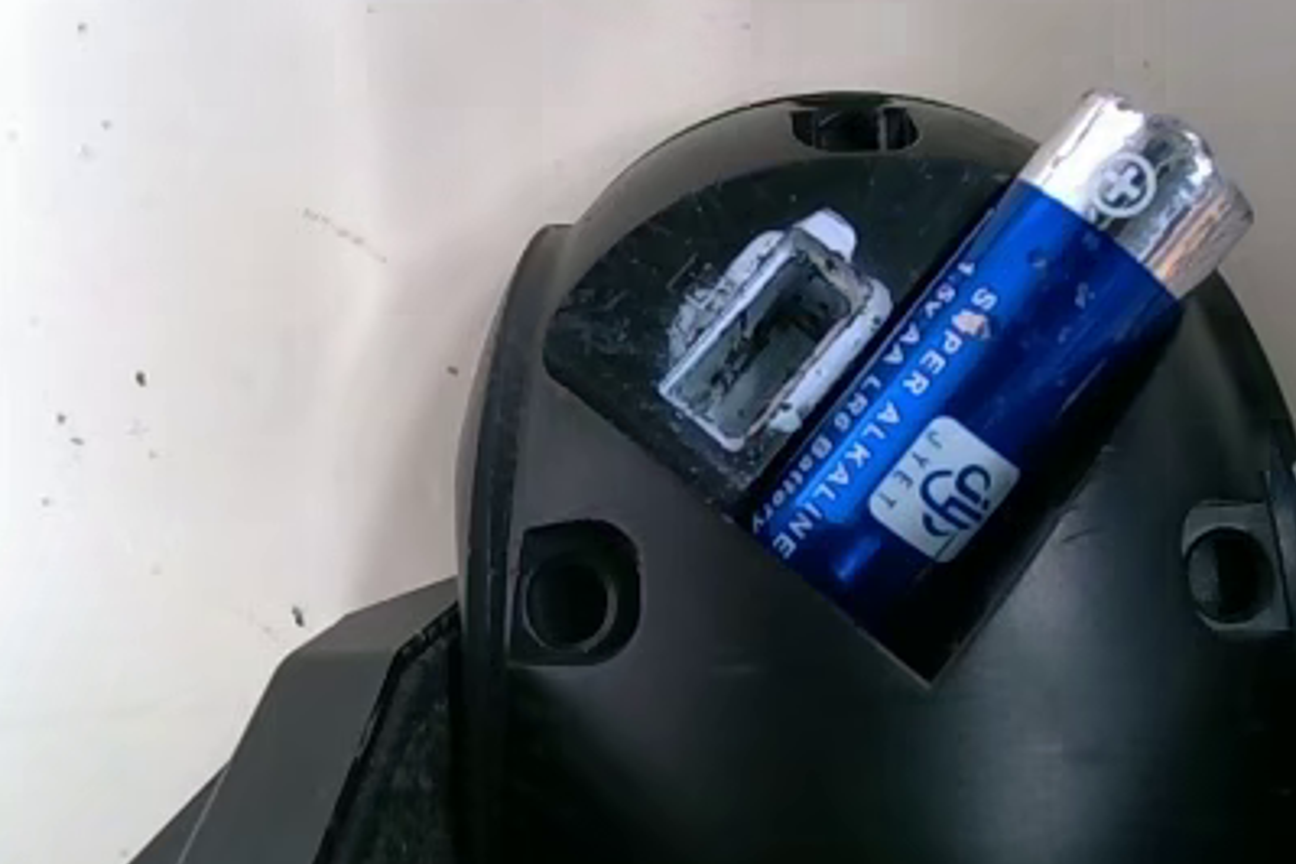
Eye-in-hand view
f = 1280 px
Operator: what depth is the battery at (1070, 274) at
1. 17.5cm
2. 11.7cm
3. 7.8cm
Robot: 3
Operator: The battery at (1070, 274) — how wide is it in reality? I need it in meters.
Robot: 0.012m
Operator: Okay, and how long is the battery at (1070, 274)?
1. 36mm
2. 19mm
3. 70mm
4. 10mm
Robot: 1
